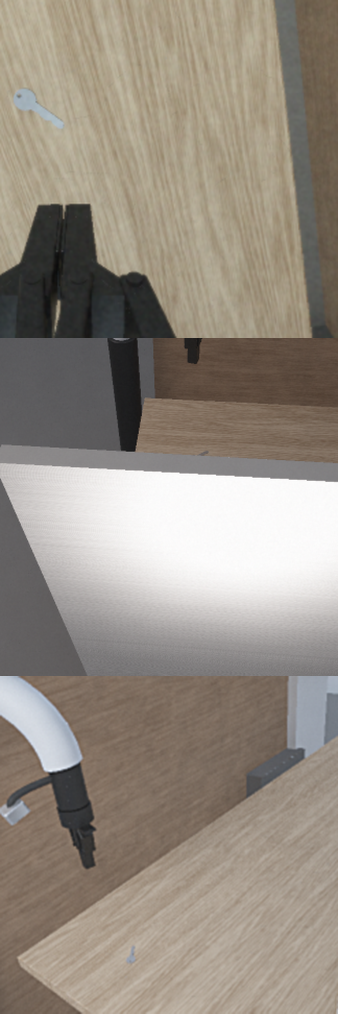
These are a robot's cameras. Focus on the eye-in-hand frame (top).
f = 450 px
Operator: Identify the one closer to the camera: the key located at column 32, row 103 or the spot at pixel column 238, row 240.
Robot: the key located at column 32, row 103
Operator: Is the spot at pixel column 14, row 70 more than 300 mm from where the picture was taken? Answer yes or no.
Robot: yes
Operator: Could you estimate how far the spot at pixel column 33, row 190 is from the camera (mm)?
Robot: 409 mm
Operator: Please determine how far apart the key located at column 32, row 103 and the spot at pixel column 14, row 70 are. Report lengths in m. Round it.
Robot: 0.03 m
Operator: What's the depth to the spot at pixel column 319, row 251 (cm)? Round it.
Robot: 148 cm
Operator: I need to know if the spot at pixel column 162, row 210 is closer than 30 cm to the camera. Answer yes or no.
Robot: no
